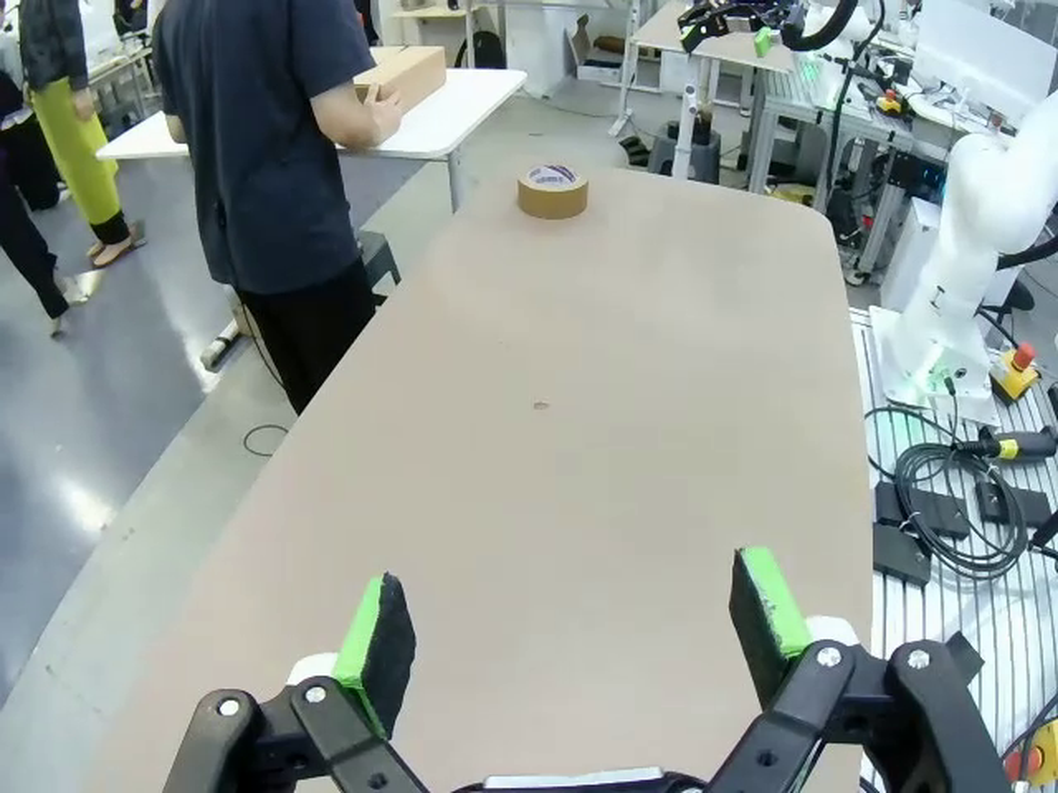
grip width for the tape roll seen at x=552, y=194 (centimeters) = 10.6
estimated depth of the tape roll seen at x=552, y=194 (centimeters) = 85.4
